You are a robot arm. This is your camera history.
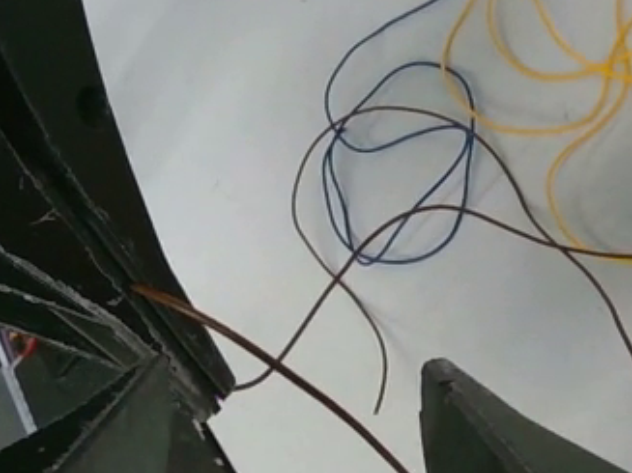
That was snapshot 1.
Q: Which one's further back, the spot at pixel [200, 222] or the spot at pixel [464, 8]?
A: The spot at pixel [200, 222]
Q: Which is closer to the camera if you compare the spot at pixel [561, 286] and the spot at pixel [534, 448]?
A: The spot at pixel [534, 448]
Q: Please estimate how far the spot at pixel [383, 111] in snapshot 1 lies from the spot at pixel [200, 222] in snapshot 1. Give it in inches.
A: About 5.5 in
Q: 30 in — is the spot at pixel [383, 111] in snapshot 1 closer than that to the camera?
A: Yes
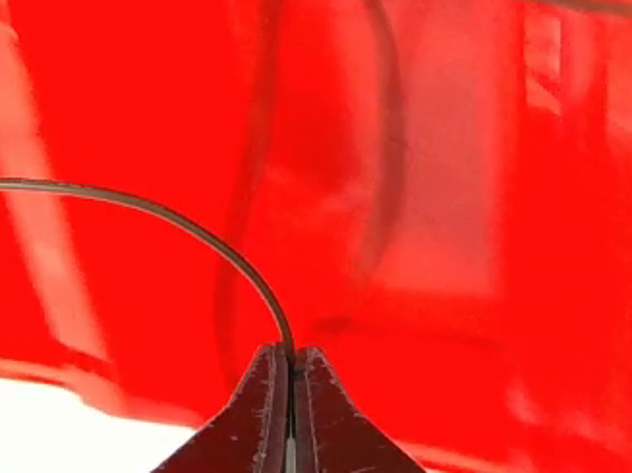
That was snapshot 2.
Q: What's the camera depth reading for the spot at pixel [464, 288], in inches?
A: About 8.3 in
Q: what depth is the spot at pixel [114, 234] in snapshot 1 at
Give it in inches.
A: About 6.4 in
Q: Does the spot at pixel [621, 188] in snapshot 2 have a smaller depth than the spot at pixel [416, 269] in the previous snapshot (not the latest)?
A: Yes
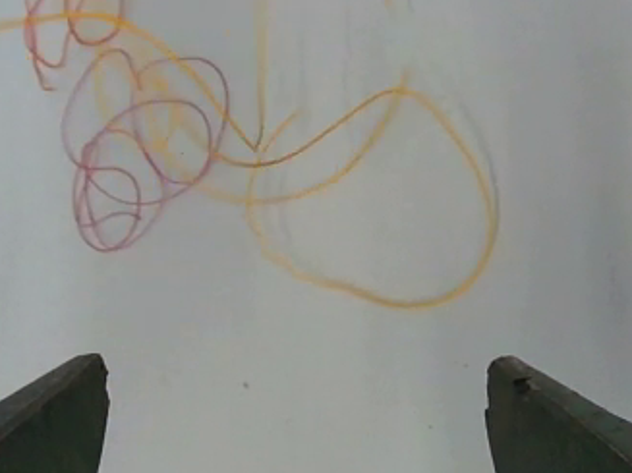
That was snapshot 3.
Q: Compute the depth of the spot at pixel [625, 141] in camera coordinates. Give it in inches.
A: About 14.8 in
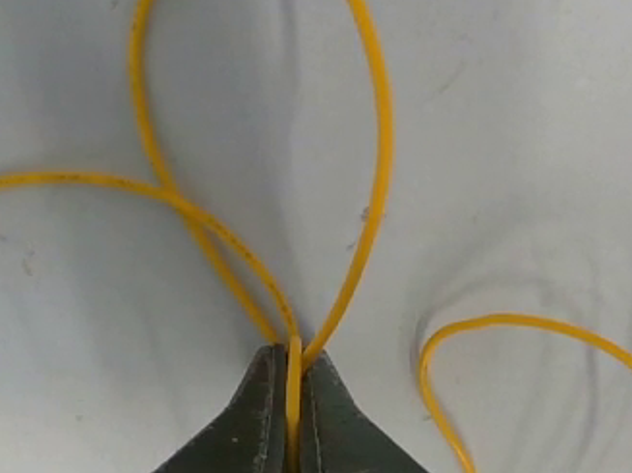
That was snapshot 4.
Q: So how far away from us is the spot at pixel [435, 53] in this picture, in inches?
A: About 5.1 in
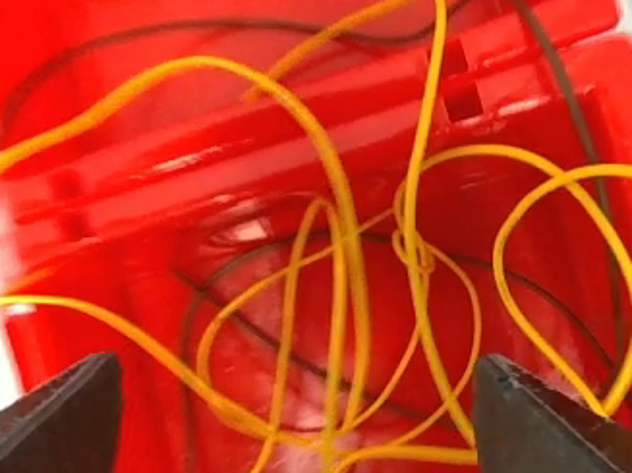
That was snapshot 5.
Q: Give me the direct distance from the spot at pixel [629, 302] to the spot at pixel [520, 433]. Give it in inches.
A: About 2.0 in
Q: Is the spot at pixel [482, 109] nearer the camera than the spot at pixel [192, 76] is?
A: Yes
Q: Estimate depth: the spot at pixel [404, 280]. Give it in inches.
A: About 9.0 in
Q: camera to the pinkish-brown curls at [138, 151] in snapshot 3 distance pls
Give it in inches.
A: About 21.9 in
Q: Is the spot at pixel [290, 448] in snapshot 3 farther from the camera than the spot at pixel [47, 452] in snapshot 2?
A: Yes
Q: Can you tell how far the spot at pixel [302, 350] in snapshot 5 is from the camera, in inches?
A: About 9.2 in
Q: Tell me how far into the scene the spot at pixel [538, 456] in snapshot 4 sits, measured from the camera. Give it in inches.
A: About 6.3 in
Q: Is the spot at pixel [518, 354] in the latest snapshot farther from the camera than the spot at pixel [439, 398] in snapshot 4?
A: Yes
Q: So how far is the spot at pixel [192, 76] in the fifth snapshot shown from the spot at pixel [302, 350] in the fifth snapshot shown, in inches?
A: About 3.8 in
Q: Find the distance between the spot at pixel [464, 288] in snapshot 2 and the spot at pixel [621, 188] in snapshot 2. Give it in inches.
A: About 2.0 in
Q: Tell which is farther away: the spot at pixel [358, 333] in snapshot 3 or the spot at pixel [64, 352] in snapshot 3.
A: The spot at pixel [64, 352] in snapshot 3
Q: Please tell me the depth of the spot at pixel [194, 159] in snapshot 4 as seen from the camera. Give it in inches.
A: About 5.3 in
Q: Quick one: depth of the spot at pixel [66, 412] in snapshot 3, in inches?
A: About 4.7 in
